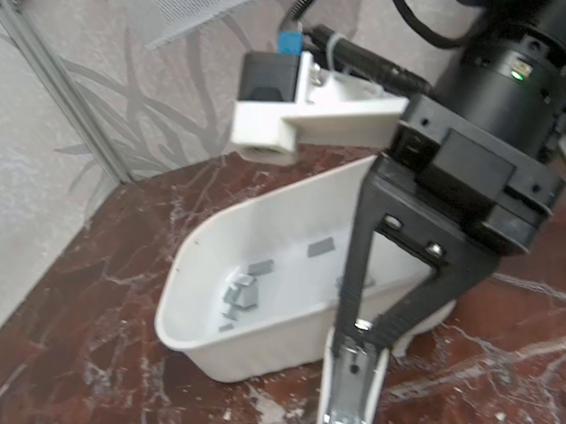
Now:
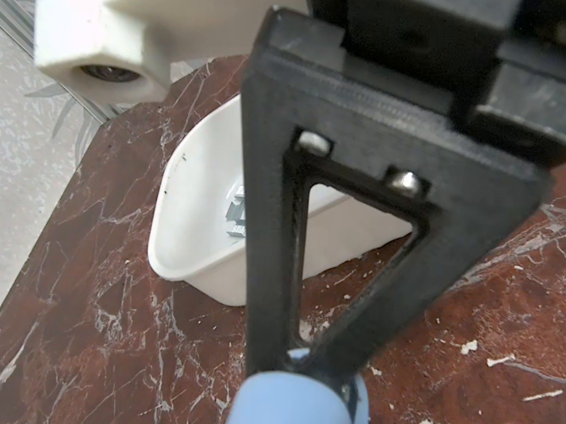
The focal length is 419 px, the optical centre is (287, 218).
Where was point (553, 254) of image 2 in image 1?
[485, 383]
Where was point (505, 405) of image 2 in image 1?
out of view
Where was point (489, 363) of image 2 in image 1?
out of view
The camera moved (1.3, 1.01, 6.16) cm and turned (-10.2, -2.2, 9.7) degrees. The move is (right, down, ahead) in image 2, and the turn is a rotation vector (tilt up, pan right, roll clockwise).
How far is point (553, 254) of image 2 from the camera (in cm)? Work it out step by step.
In image 1: (485, 383)
Lens distortion: small, but non-square pixels can throw off triangulation
Depth ≈ 21.2 cm
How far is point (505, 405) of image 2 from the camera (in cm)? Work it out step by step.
In image 1: out of view, so can't triangulate
Depth ≈ 18.6 cm
